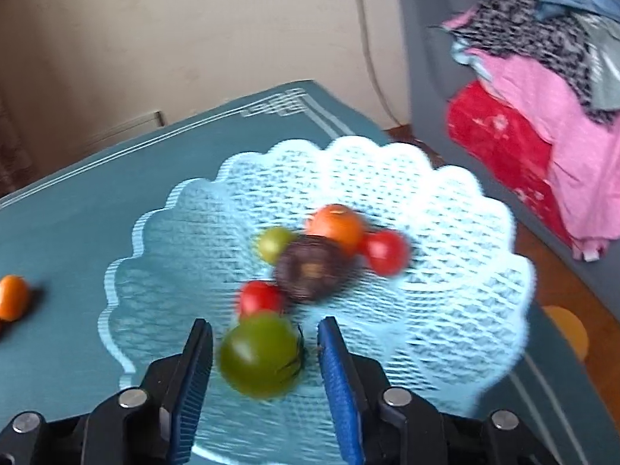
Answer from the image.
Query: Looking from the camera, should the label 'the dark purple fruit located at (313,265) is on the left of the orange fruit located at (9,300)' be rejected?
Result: yes
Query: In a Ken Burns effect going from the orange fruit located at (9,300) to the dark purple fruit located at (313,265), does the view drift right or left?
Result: right
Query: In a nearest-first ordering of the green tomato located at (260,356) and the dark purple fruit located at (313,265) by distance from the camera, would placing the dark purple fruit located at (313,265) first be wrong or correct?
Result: wrong
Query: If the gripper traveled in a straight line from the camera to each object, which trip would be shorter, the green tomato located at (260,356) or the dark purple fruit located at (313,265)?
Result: the green tomato
